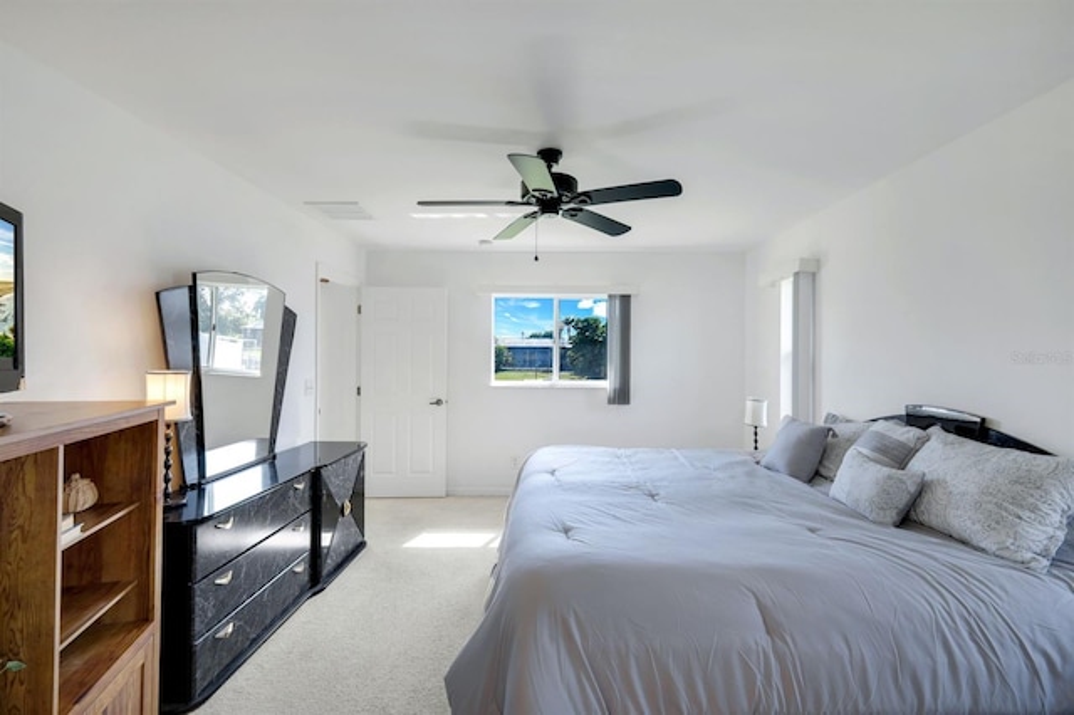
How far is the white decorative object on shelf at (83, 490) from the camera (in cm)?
159.8
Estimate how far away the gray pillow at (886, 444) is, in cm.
252.3
